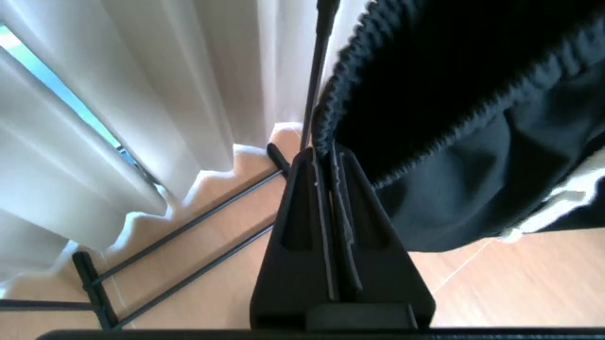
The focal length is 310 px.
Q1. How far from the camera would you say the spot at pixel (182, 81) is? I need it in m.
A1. 0.717

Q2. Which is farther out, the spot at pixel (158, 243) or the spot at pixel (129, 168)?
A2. spot at pixel (158, 243)

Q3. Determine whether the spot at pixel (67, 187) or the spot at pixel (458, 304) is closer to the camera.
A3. spot at pixel (67, 187)

